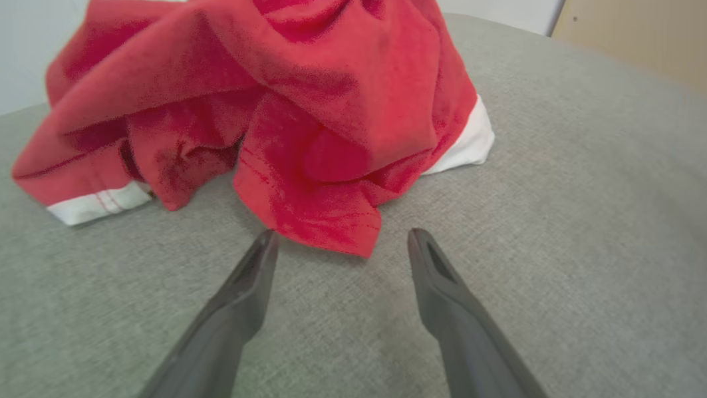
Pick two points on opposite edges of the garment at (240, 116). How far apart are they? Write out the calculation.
Actual size ≈ 20.5 cm
Edges: (47, 116), (487, 116)
Apparent size = 487 - 47 = 440 px
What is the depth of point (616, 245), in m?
0.158
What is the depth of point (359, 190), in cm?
13.3
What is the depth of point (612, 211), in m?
0.174
